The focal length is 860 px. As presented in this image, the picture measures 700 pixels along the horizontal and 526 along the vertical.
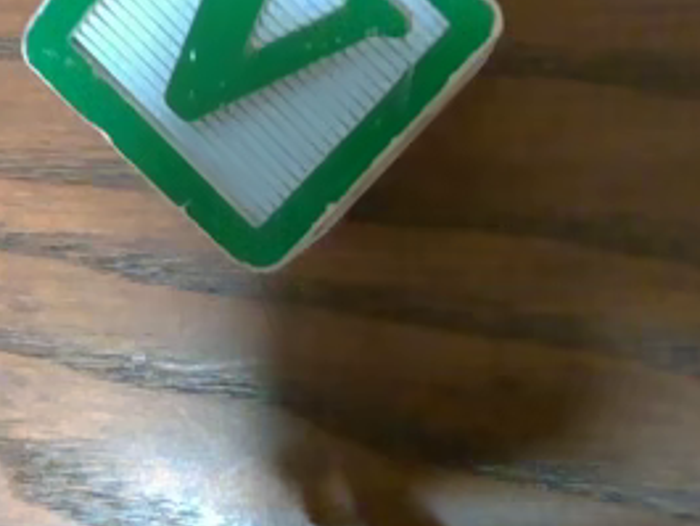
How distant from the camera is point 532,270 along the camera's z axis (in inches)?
3.97

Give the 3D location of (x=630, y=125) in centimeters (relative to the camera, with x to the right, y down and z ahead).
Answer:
(3.0, -1.5, 9.7)

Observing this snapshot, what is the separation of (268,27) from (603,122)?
0.04 m

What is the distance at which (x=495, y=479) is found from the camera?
0.10 metres

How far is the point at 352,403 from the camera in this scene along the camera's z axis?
105 mm

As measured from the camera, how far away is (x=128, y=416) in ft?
0.36

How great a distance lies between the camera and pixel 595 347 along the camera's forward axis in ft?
0.33

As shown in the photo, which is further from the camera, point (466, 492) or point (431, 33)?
point (466, 492)

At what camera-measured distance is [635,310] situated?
0.328 ft

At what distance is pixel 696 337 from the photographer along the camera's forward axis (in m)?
0.10

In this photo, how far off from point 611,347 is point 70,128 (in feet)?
0.23

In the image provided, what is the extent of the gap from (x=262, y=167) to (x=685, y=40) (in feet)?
0.17

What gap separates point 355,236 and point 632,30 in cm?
3.7

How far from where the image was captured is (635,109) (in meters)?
0.10

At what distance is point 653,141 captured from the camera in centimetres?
9.7

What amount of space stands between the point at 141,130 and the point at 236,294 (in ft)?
0.12

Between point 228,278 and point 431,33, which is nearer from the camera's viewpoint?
point 431,33

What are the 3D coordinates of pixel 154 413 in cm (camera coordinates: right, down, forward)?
(-2.5, 2.0, 10.9)

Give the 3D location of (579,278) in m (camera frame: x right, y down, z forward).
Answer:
(0.026, 0.002, 0.100)

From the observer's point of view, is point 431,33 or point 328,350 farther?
point 328,350
